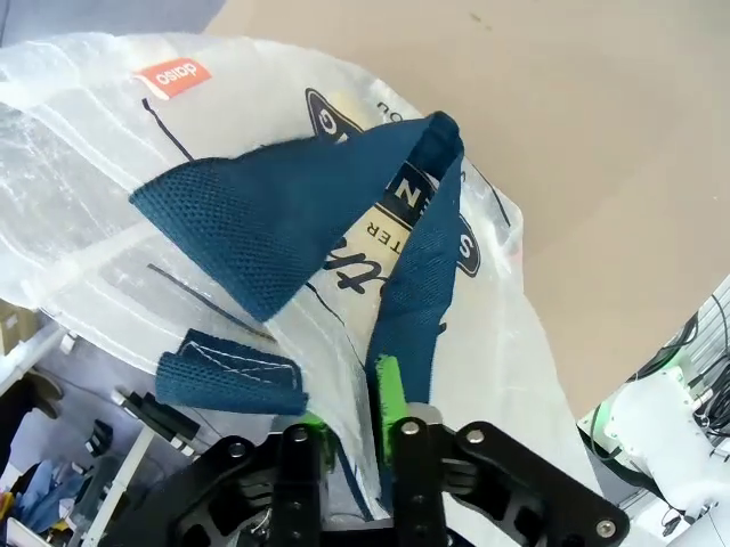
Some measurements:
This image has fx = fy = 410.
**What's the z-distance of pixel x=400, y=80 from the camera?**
31.4 cm

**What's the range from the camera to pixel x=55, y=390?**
170.5 cm

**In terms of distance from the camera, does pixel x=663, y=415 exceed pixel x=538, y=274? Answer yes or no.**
yes

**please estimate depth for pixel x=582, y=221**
35.8 cm

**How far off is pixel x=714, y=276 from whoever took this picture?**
37.5 cm

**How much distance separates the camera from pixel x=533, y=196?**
35.0 cm

